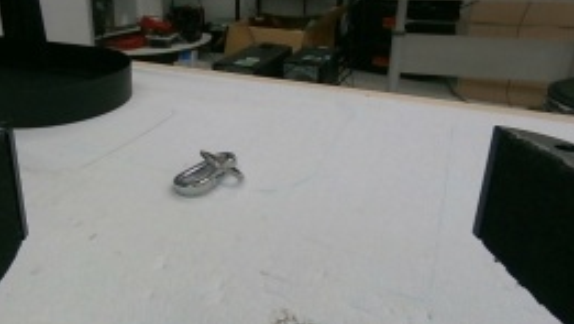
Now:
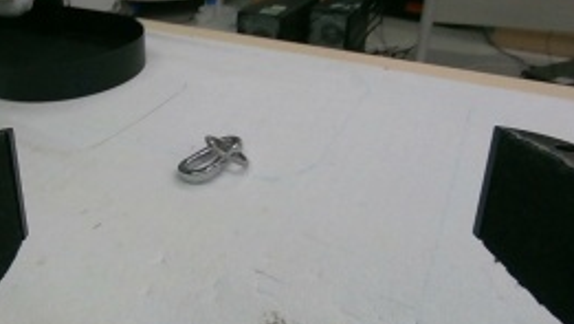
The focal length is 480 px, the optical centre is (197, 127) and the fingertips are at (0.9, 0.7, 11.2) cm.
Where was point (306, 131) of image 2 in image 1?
[298, 148]
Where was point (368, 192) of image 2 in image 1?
[365, 200]
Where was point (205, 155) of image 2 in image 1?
[199, 170]
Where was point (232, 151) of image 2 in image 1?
[227, 165]
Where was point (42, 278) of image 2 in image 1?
[38, 286]
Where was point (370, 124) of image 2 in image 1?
[359, 142]
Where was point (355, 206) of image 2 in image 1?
[353, 212]
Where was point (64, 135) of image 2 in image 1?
[54, 156]
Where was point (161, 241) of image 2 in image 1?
[161, 248]
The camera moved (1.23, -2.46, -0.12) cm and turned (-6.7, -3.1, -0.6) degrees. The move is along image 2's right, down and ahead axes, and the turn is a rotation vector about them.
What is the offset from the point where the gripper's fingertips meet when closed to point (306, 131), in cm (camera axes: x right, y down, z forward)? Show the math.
Match in image 1: (298, 148)
Lens distortion: small
Corrected for the turn = (298, 148) rotated by (6.7, 3.1, 0.6) degrees = (326, 93)
Parallax in y = 93 − 131 = -38 px
Pixels from centre = 93 − 127 = -34 px
Depth = (focal length × move down − pixels from centre × move ahead) / parallax = (480 × (-2.46) − (-34) × (-0.12)) / (-38) = (-1180.8 − 4.08) / (-38) = -1184.88 / (-38) = 31.2 cm
Right of the camera = (x − centre x) × depth / focal length = (306 − 197) × 31.2 / 480 = 7.1 cm
Down from the camera = (y − centre y) × depth / focal length = (131 − 127) × 31.2 / 480 = 0.3 cm
From the fingertips = (right, down, depth) − fingertips = (7.1, 0.3, 31.2) − (0.9, 0.7, 11.2) = (6.2, -0.4, 20.0) cm
Would the fingertips close on that exact spot? no
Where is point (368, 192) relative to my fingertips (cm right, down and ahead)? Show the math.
Match in image 1: (365, 200)
Lens distortion: small
Corrected for the turn = (365, 200) rotated by (6.7, 3.1, 0.6) degrees = (392, 146)
Parallax in y = 146 − 192 = -46 px
Pixels from centre = 146 − 127 = 19 px
Depth = (focal length × move down − pixels from centre × move ahead) / parallax = (480 × (-2.46) − 19 × (-0.12)) / (-46) = (-1180.8 − (-2.28)) / (-46) = -1178.52 / (-46) = 25.6 cm
Right of the camera = (x − centre x) × depth / focal length = (368 − 197) × 25.6 / 480 = 9.1 cm
Down from the camera = (y − centre y) × depth / focal length = (192 − 127) × 25.6 / 480 = 3.5 cm
From the fingertips = (right, down, depth) − fingertips = (9.1, 3.5, 25.6) − (0.9, 0.7, 11.2) = (8.2, 2.8, 14.4) cm
Would the fingertips close on that exact spot? no
